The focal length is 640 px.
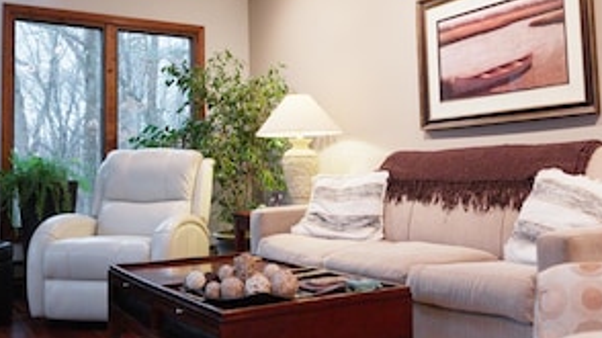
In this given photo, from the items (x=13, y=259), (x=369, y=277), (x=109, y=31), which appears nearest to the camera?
(x=369, y=277)

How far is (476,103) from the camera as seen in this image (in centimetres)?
332

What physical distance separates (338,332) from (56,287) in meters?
2.01

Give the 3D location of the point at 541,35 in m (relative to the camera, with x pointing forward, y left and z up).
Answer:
(2.98, -1.13, 0.63)

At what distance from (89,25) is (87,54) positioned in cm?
21

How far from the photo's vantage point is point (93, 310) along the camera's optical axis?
11.0 feet

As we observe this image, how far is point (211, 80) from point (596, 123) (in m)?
2.94

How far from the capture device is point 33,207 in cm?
407

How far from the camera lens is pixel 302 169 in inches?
165

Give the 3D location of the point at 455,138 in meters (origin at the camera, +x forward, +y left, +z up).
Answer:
(3.50, -0.85, 0.17)

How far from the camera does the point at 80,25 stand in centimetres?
466

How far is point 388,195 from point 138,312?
157 cm

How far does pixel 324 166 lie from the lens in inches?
175

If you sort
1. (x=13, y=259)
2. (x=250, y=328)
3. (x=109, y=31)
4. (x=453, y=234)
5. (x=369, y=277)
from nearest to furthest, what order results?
(x=250, y=328) < (x=369, y=277) < (x=453, y=234) < (x=13, y=259) < (x=109, y=31)

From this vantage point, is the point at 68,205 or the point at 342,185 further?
the point at 68,205

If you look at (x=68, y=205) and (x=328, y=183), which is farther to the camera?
(x=68, y=205)

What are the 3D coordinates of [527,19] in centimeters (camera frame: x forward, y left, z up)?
(304, -109, 72)

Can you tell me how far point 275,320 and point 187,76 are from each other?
10.2ft

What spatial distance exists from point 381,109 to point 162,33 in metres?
2.01

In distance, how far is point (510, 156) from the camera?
292cm

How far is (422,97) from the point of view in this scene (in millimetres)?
3631

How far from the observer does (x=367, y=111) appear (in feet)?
13.4

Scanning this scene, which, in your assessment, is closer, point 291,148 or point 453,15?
point 453,15
